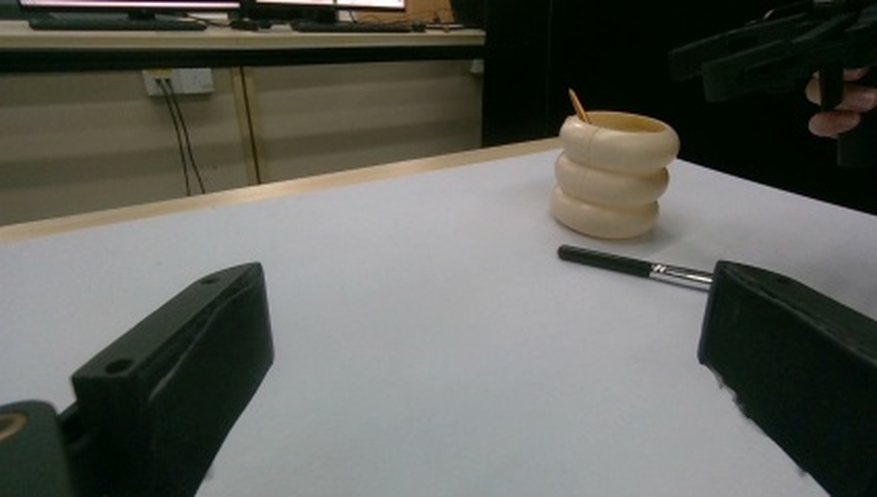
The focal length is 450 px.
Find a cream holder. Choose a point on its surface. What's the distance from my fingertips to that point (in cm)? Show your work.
Where the fingertips would meet: pixel (477, 278), depth: about 11.4 cm
Cream holder: pixel (619, 148), depth: about 37.0 cm
Forward = object depth - fingertip depth = 37.0 - 11.4 = 25.6 cm
Right of the fingertips: about 14.0 cm
Down from the fingertips: about -9.1 cm
Straight-line distance = sqrt(forward^2 + right^2 + down^2) = sqrt(25.6^2 + 14.0^2 + (-9.1)^2) = 30.6 cm
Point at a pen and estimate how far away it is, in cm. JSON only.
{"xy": [691, 278], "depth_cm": 34.9}
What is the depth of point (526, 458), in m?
0.211
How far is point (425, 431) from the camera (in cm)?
22.2
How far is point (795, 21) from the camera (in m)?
0.295
